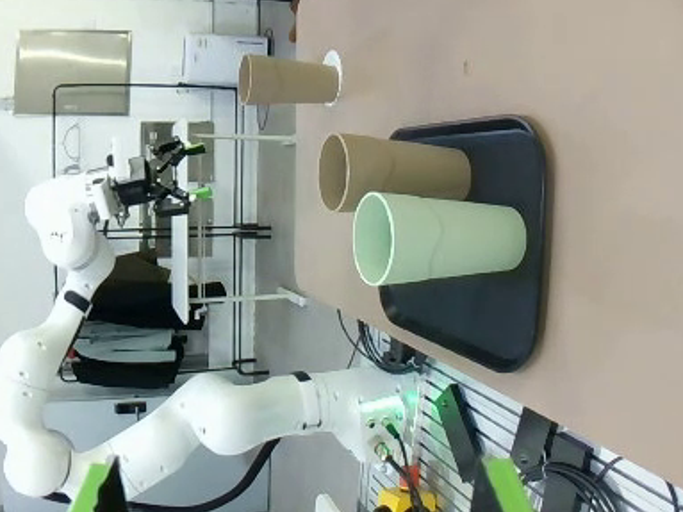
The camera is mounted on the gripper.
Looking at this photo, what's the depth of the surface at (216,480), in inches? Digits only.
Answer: 167.7
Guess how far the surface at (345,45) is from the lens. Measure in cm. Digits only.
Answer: 103.5
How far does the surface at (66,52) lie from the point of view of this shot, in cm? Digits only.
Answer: 396.8
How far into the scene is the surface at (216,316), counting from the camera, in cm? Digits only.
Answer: 432.8
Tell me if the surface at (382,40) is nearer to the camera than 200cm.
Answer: Yes
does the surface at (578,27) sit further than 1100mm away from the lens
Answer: No
